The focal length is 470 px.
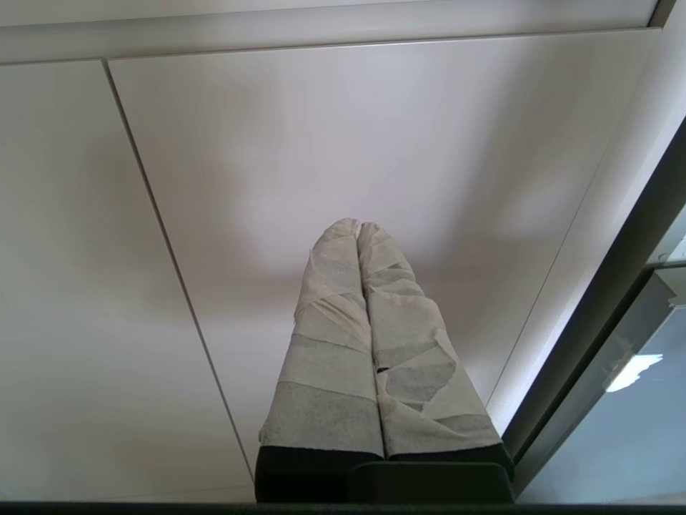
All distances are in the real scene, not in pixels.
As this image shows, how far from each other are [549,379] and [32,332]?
0.791m

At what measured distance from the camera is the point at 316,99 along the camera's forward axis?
38.0cm

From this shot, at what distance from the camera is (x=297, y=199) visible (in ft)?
1.480

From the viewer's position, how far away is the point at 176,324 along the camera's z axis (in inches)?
22.81

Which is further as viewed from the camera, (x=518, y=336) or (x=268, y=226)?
(x=518, y=336)

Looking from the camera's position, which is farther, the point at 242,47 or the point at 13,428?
the point at 13,428

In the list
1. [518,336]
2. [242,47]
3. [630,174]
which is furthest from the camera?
[518,336]

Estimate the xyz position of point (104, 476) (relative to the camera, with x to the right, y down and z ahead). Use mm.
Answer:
(-525, 479, 957)

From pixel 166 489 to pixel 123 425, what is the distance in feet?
1.195

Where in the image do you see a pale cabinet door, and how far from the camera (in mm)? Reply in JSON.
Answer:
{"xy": [359, 143], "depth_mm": 415}

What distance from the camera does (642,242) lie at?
0.552 m

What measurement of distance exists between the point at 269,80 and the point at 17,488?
3.722 feet

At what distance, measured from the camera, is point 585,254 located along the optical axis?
0.561 metres

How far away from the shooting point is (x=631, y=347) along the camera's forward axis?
0.591 m

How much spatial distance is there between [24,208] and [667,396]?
858 millimetres

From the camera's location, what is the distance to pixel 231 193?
1.433 ft

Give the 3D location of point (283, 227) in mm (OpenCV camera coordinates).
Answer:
(-65, -31, 475)

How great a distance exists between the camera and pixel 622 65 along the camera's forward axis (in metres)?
0.392
